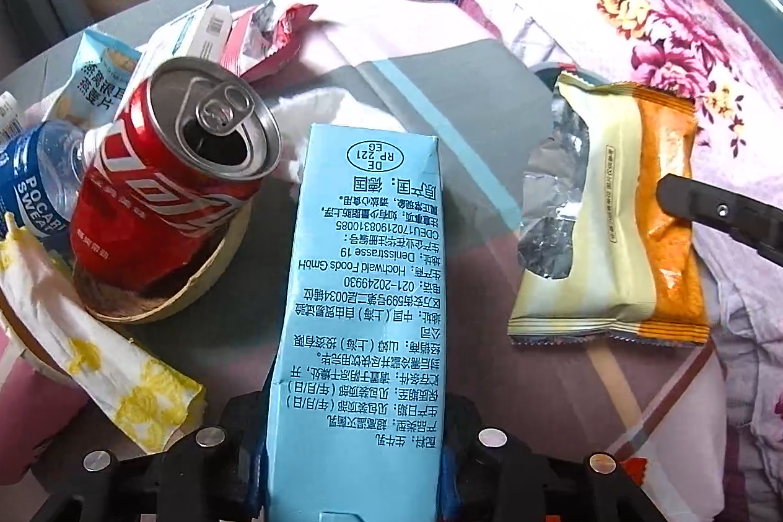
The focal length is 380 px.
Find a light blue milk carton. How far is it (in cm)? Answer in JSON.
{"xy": [357, 394], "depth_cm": 8.1}
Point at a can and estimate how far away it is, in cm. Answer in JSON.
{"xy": [191, 148], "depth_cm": 10.2}
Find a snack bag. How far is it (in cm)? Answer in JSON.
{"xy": [608, 262], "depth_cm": 12.6}
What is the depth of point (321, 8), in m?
0.28
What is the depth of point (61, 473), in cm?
13.2
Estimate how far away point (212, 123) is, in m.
0.11
